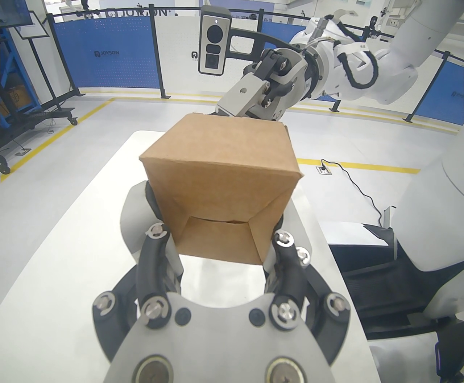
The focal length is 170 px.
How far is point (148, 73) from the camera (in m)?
2.64
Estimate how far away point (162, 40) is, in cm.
232.4
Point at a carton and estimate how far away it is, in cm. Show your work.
Pixel: (217, 174)
Edges: (147, 177), (290, 196)
Size in pixels = √((290 - 147)² + (196 - 177)²) = 144 px
Physical size ≈ 7.5 cm
Depth = focal length × physical size / size in pixels = 170 × 7.5 / 144 = 8.9 cm
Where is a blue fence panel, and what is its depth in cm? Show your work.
Pixel: (106, 54)
Edges: (106, 17), (108, 86)
Size in pixels = √((108 - 106)² + (86 - 17)²) = 69 px
Physical size ≈ 93.6 cm
Depth = focal length × physical size / size in pixels = 170 × 93.6 / 69 = 230.6 cm
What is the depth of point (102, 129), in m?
1.99
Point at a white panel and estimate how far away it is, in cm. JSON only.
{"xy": [177, 72], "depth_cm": 262.6}
